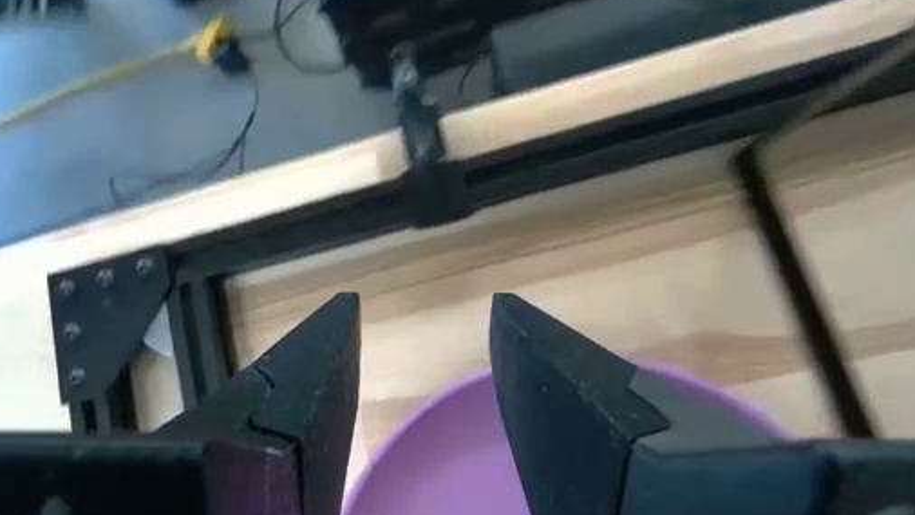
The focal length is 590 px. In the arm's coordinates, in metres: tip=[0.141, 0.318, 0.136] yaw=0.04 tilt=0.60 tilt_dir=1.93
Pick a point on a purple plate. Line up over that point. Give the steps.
Purple plate: at (438, 486)
Where the gripper would land: (478, 334)
Gap right in the picture ≈ -0.018 m
Gap up in the picture ≈ -0.061 m
Picture right, in the arm's axes = (cos(yaw), sin(yaw)) = (cos(0.04), sin(0.04)) = (0.999, 0.040)
Picture up, in the arm's axes = (-sin(yaw), cos(yaw)) = (-0.040, 0.999)
Move = gap right * picture right + gap up * picture up = -0.018 * (0.999, 0.040) + (-0.061) * (-0.040, 0.999) = (-0.016, -0.062) m
Goal = tip + move = (0.141, 0.318) + (-0.016, -0.062) = (0.125, 0.256) m
Distance to move = sqrt((-0.016)^2 + (-0.062)^2) = 0.064 m
Lined up before moving (within 0.02 m)? 0.064 >= 0.02, so no
